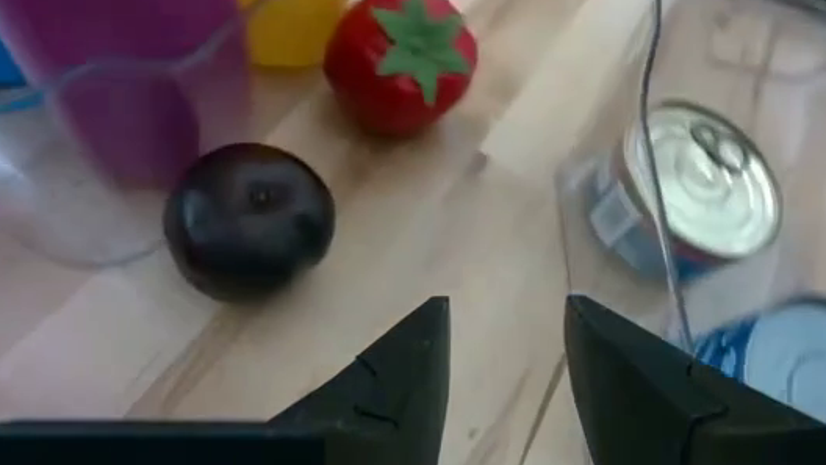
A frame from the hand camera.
The real-world width of the dark plum is close to 5 centimetres.
Seen from the camera, of the toy strawberry and the dark plum the further one is the toy strawberry.
The dark plum seen at (251, 221) lies at a distance from the toy strawberry seen at (401, 58) of about 9 centimetres.
